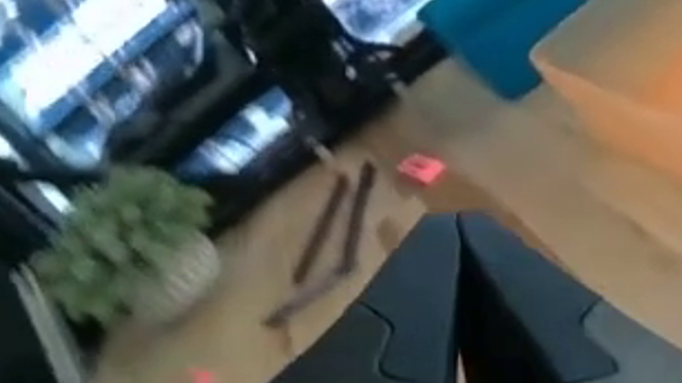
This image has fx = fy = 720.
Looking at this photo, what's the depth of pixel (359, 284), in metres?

Around 0.531 metres.

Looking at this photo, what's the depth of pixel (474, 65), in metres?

Around 0.578 metres.

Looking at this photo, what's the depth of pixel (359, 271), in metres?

Around 0.545 metres.

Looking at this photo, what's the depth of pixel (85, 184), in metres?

Around 0.766 metres.

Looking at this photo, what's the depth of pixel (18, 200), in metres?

Around 0.759 metres.

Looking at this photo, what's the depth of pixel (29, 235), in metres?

Around 0.770 metres.

